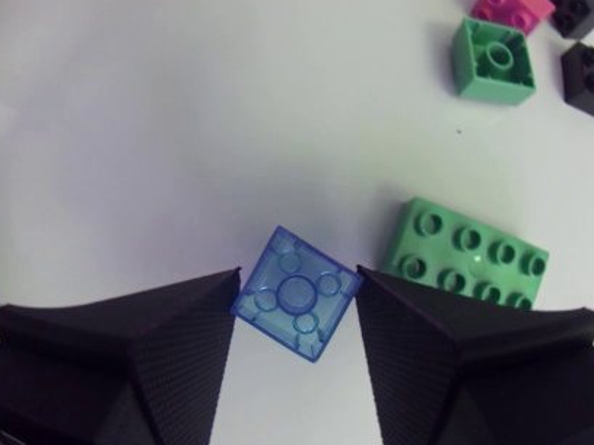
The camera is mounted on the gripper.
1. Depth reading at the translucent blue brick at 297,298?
9.1 centimetres.
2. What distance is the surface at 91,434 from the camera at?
2.5 centimetres.
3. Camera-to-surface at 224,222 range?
13.4 centimetres.
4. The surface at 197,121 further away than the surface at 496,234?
Yes.
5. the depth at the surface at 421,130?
12.9 centimetres.
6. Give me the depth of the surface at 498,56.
11.0 centimetres.
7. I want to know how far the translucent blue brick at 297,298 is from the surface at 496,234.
7.5 centimetres.
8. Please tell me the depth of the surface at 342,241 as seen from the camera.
12.9 centimetres.
